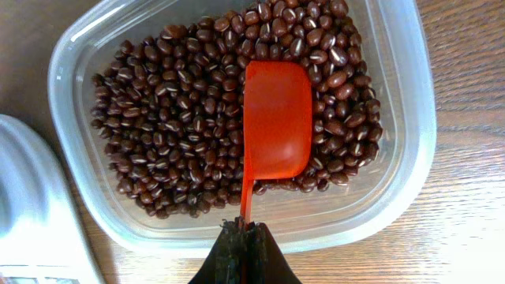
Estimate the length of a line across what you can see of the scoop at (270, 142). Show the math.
Actual span ≈ 2.8 cm
Endpoints: (245, 142), (310, 144)
Span in the image = √((310 - 245)² + (144 - 142)²) = 65 px
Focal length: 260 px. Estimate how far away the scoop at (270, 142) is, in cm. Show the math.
Depth = focal length × actual span / span in the image = 260 × 2.8 / 65 = 11.2 cm
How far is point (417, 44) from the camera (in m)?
0.070
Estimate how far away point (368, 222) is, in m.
0.086
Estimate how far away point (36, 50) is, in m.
0.237
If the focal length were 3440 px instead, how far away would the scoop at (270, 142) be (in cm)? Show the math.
Depth = focal length × actual span / span in the image = 3440 × 2.8 / 65 = 148.2 cm
